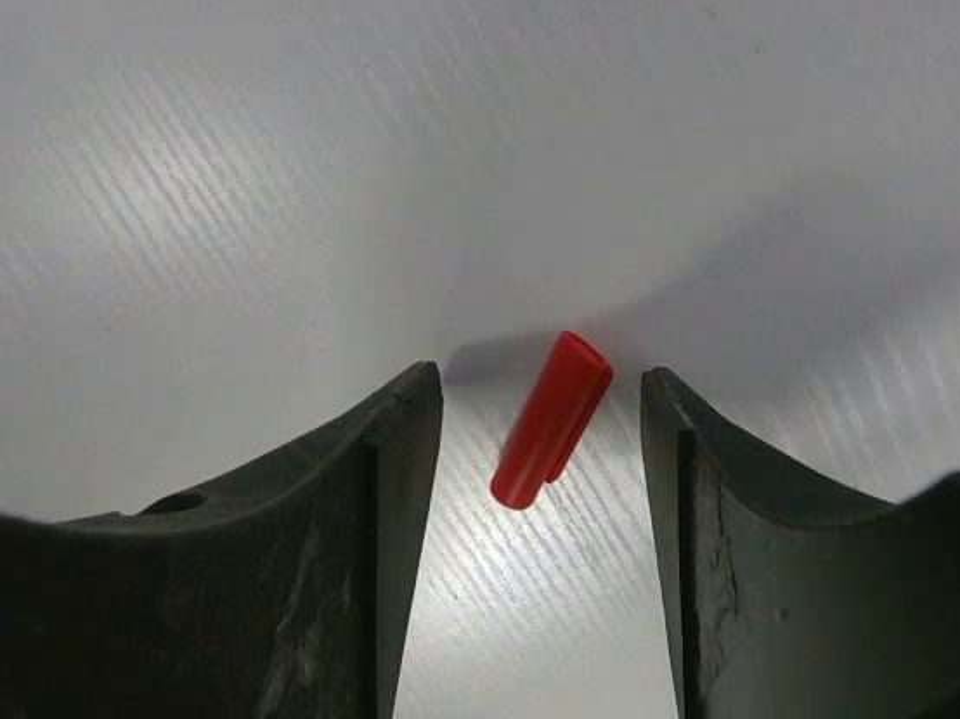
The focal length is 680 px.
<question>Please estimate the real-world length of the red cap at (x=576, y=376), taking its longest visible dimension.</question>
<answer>4.1 centimeters.</answer>
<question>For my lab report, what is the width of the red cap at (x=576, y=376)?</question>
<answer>1.4 centimeters.</answer>
